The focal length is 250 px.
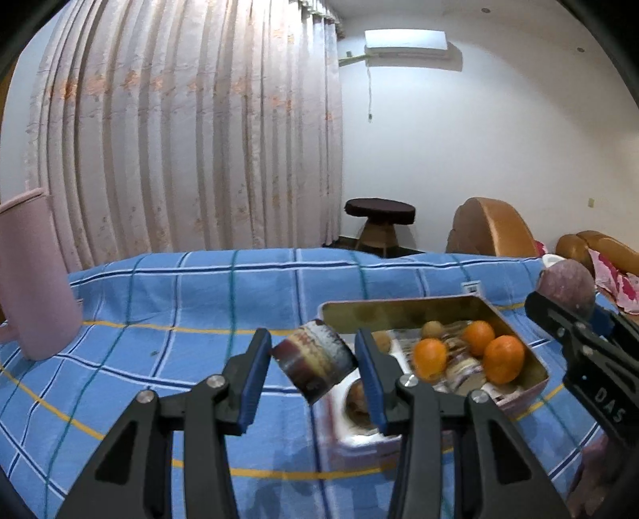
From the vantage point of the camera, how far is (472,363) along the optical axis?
167 millimetres

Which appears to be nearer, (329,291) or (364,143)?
(329,291)

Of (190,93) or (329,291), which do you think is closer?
(329,291)

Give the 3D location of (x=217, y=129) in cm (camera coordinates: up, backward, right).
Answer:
(73.0, -102.3, -48.5)

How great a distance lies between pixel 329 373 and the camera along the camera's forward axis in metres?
0.098

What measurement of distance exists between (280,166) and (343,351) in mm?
1596

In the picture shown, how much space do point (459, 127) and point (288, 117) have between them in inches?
61.82

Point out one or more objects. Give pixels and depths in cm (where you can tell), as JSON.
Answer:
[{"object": "pink jug", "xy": [32, 280]}, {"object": "tilted brown-and-white striped chunk", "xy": [314, 363], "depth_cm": 9.8}]

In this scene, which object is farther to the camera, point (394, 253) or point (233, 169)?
point (394, 253)

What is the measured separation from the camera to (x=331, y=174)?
2164 millimetres

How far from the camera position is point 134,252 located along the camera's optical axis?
80.4cm

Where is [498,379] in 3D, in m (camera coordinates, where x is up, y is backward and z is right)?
(-0.100, -0.165, 0.176)

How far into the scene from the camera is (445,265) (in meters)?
0.299

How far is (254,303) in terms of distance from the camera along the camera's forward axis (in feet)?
0.896

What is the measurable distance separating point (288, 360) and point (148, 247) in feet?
3.303

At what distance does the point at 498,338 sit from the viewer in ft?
0.596

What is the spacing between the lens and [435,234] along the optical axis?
222.1 cm

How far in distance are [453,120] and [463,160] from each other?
0.399 m
